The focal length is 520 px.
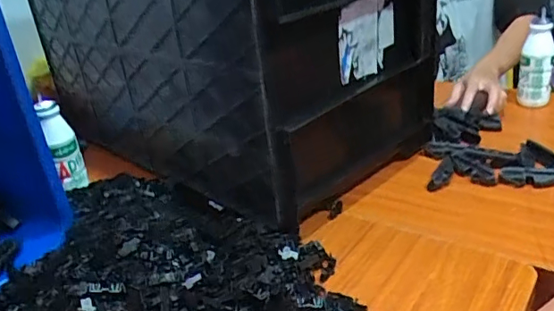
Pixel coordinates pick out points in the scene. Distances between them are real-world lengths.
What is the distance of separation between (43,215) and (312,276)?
0.361 metres

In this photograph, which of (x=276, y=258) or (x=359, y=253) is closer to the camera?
(x=276, y=258)

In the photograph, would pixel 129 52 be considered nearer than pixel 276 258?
No

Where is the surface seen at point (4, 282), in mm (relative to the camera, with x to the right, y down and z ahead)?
(-310, 145, 586)

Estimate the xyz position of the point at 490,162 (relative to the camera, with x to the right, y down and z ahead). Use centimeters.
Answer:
(30.1, 0.9, 72.8)

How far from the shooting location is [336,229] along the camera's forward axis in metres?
0.632

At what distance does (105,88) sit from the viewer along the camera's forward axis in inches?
32.99

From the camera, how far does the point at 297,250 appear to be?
1.850 feet

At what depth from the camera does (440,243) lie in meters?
0.587

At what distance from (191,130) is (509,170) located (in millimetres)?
430

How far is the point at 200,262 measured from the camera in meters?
0.498

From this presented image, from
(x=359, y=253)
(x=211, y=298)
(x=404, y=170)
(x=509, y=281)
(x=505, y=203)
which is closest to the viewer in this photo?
(x=211, y=298)

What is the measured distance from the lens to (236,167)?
629 millimetres

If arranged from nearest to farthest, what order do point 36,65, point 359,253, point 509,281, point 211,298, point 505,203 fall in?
point 211,298, point 509,281, point 359,253, point 505,203, point 36,65

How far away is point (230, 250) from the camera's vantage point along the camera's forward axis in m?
0.539

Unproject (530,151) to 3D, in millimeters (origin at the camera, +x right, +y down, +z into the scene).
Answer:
(353, -6, 718)

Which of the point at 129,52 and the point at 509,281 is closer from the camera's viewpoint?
the point at 509,281

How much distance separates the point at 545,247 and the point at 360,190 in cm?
24.1

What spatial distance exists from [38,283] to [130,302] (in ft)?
0.459

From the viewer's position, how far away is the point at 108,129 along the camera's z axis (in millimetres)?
912

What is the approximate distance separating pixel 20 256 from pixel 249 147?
1.017 ft

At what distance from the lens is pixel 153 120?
0.745 meters

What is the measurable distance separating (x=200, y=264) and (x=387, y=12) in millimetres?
404
